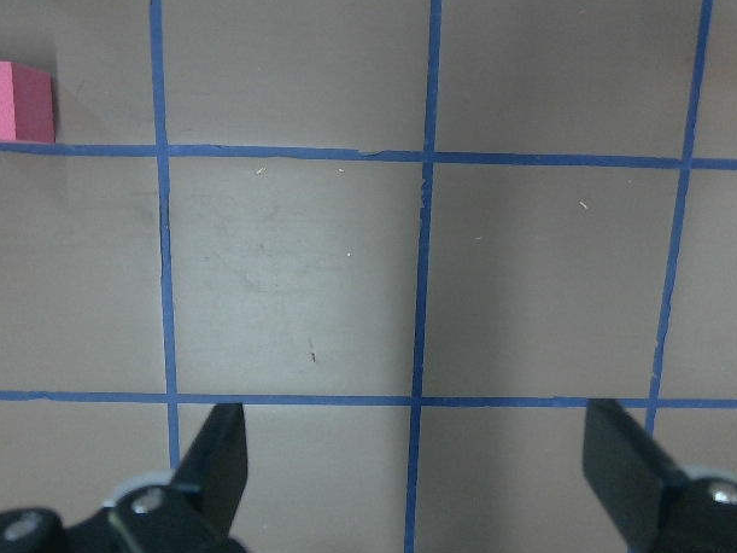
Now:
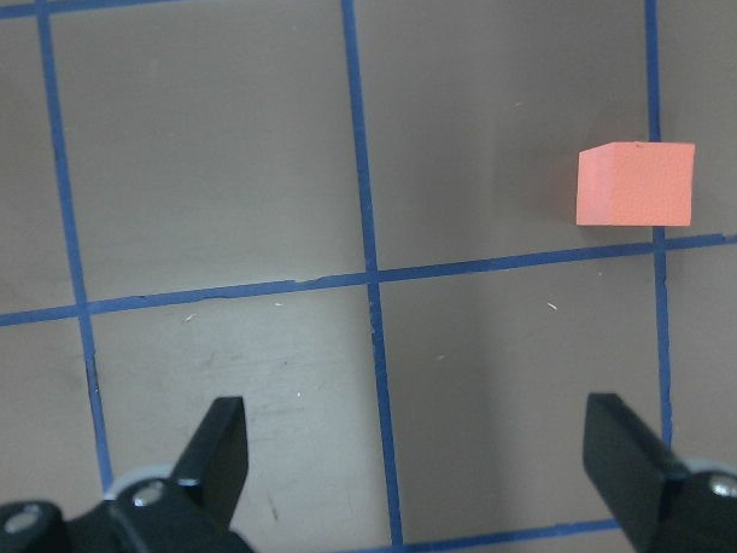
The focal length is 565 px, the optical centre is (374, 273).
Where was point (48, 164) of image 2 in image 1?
[145, 8]
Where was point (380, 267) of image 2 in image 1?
[437, 148]
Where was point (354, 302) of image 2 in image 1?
[408, 177]
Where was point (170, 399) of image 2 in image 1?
[233, 243]
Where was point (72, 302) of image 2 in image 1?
[154, 142]
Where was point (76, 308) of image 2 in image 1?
[156, 148]
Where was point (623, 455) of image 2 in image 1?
on the gripper
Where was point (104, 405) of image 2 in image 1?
[172, 241]
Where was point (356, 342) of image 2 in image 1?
[405, 214]
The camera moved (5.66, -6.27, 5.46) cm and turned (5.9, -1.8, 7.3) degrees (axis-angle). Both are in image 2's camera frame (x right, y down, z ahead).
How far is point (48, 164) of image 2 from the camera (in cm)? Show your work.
In image 1: (145, 8)
Lens distortion: small
Corrected for the turn = (145, 8) rotated by (-5.9, 1.8, -7.3) degrees = (147, 107)
Shift in x = 147 - 48 = 99 px
Pixels from centre = 147 - 374 = -227 px
Depth = (focal length * move right - pixels from centre * move ahead) / shift = (565 * 5.66 - (-227) * 5.46) / 99 = (3197.9 - (-1239.42)) / 99 = 4437.32 / 99 = 44.8 cm
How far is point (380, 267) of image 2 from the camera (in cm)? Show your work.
In image 1: (437, 148)
Lens distortion: small
Corrected for the turn = (437, 148) rotated by (-5.9, 1.8, -7.3) degrees = (441, 199)
Shift in y = 199 - 267 = -68 px
Pixels from centre = 199 - 273 = -74 px
Depth = (focal length * move down - pixels from centre * move ahead) / shift = (565 * (-6.27) - (-74) * 5.46) / (-68) = (-3542.55 - (-404.04)) / (-68) = -3138.51 / (-68) = 46.2 cm
